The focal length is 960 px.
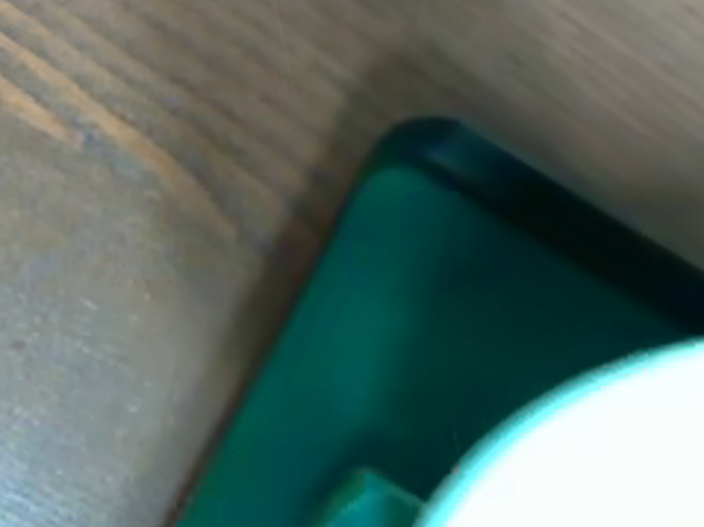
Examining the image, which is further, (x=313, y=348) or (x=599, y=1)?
(x=599, y=1)

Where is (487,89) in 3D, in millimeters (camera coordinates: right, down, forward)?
(47, -62, 346)

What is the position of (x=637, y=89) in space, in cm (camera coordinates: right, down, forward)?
(10.5, -6.5, 36.3)

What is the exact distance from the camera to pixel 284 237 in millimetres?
320

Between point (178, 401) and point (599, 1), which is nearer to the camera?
point (178, 401)

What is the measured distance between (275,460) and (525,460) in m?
0.11

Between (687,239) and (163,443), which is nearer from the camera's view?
(163,443)

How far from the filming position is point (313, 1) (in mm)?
333

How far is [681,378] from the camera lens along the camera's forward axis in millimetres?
217

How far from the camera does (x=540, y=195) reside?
0.33 m

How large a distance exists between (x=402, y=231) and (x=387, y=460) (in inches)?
3.03

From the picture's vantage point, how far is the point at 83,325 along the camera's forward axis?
0.30 m

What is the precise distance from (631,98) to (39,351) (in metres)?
0.23

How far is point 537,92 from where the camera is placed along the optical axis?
0.35 meters

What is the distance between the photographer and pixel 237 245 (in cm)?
31.5

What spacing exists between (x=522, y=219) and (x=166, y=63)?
0.13 meters

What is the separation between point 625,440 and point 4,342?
0.18m

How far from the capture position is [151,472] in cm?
29.9

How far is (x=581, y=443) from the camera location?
0.22m

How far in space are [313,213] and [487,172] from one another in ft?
0.20

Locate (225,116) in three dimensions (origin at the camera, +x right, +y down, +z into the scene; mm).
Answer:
(-43, -49, 319)
